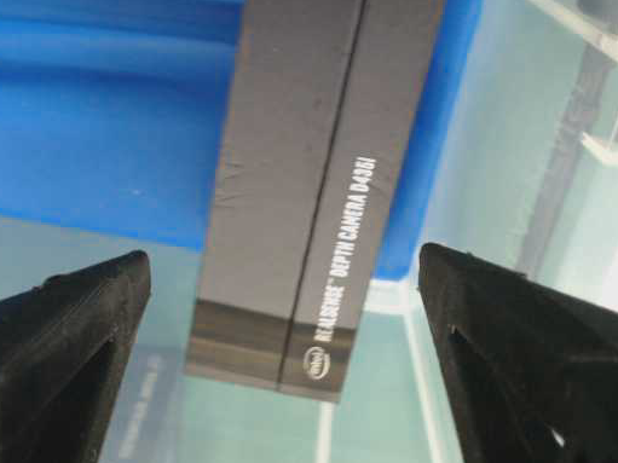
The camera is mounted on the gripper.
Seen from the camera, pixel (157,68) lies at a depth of 31cm.
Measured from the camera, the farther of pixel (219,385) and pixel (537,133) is pixel (219,385).
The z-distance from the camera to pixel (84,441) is 13cm.
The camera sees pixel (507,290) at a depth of 12cm.
